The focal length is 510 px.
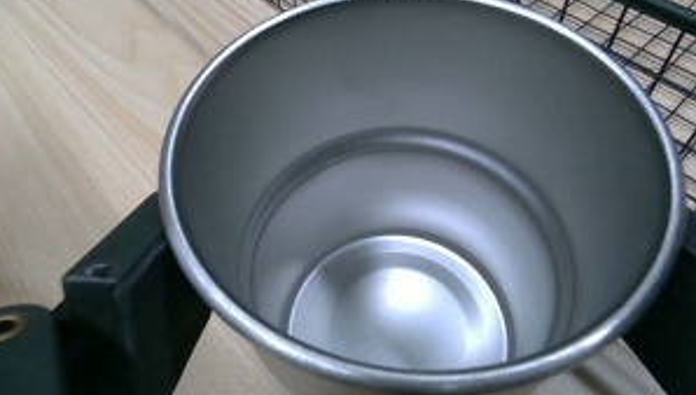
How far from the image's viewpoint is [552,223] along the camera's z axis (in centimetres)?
10.0

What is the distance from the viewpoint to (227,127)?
0.292 feet

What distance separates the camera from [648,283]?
0.200ft

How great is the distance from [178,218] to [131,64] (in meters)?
0.177

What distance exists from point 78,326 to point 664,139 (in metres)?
0.083

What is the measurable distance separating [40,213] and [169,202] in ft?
0.434

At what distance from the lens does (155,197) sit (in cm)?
8.4

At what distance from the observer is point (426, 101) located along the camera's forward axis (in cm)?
10.7

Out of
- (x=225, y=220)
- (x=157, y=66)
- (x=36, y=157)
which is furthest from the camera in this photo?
(x=157, y=66)

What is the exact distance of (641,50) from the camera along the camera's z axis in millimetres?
212

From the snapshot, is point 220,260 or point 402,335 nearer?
point 220,260

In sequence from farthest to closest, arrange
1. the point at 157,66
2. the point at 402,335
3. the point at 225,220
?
the point at 157,66
the point at 402,335
the point at 225,220

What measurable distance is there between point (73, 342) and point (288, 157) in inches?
2.10

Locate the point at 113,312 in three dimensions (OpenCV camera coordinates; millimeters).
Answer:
(-29, 14, 65)

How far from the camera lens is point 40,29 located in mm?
237

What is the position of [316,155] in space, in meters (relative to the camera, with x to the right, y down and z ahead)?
(-0.007, -0.009, 0.112)

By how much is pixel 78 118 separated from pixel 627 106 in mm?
196

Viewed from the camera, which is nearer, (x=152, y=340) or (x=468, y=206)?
(x=152, y=340)

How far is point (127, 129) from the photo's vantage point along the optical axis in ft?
0.644

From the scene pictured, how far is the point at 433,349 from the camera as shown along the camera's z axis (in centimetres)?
11.8

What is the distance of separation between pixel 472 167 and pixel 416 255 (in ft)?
0.101

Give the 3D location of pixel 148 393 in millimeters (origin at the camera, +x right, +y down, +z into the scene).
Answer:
(-28, 27, 72)
